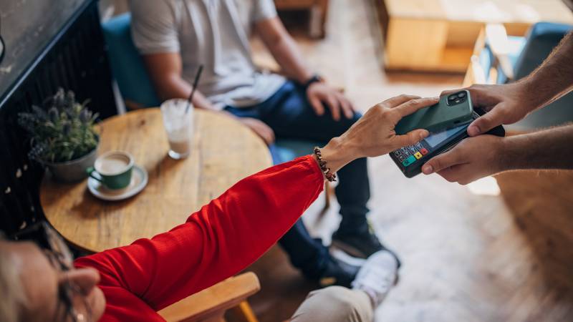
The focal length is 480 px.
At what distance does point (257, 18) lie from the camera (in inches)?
72.1

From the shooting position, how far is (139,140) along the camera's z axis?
1.40 m

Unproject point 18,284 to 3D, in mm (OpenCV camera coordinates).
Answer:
(-335, 155, 596)

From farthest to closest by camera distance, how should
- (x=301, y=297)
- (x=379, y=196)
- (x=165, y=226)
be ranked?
(x=379, y=196), (x=301, y=297), (x=165, y=226)

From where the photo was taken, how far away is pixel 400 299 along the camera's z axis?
5.46 feet

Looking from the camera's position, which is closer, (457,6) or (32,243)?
(32,243)

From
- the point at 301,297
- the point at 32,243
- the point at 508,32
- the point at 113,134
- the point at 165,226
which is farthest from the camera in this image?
the point at 508,32

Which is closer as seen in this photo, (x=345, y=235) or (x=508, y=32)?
(x=345, y=235)

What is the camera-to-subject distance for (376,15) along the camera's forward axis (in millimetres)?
3428

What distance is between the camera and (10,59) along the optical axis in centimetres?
123

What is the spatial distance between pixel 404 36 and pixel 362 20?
30.1 inches

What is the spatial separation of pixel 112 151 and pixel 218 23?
0.65 metres

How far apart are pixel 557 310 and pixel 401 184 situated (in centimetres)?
75

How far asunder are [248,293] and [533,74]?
83 centimetres

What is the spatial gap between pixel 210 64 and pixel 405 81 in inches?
56.5

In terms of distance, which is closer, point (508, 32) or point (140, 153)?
point (140, 153)

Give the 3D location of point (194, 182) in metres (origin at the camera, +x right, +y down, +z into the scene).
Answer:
(-0.25, 0.06, 1.27)

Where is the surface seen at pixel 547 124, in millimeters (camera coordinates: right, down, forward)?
(1068, -148, 1944)

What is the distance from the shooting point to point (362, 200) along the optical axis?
1.69m

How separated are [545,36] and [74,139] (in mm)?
1620

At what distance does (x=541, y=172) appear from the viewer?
7.07 feet

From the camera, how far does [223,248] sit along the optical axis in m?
0.93

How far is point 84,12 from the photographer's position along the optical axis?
1.59 meters
